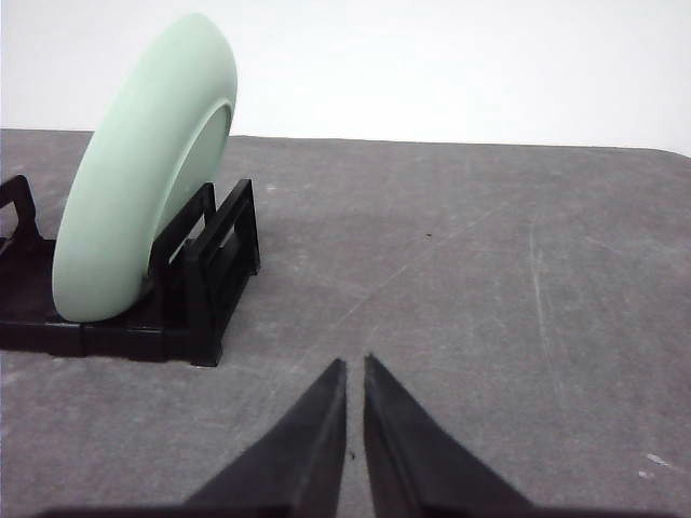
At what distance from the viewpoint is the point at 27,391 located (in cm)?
28.2

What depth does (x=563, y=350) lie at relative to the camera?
12.59 inches

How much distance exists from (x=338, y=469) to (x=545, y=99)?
2.215ft

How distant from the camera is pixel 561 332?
0.336 metres

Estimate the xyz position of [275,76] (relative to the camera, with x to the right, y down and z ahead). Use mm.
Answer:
(-108, -249, 671)

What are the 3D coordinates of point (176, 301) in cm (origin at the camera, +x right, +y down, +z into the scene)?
(-11.1, 2.7, 30.5)

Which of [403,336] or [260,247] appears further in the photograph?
[260,247]

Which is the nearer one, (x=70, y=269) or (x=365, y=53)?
(x=70, y=269)

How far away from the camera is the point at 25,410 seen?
0.270 metres

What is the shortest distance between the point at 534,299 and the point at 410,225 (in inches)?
5.83

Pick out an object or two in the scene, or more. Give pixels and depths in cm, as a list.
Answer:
- green plate [139,174]: 22.5 cm

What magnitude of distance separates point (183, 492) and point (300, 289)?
0.569ft

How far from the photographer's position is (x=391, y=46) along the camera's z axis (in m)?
0.645

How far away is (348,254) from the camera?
42.3 centimetres

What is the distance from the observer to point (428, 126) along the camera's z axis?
693 millimetres

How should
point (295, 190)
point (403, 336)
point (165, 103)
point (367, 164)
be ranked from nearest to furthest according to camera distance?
point (165, 103), point (403, 336), point (295, 190), point (367, 164)

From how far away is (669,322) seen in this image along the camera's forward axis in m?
0.348

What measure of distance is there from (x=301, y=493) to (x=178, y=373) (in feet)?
0.825
